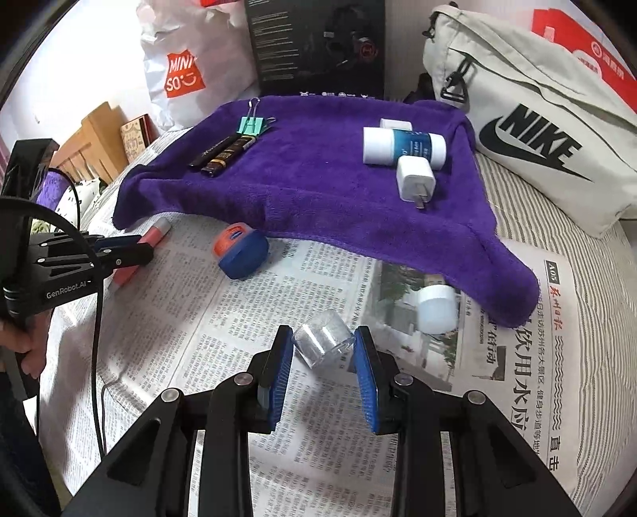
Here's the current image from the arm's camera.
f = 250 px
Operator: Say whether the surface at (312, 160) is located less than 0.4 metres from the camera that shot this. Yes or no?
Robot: yes
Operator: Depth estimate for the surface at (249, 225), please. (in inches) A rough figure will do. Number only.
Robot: 7
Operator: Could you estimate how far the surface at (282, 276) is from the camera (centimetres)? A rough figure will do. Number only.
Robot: 16
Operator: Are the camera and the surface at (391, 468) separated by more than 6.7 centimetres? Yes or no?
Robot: yes
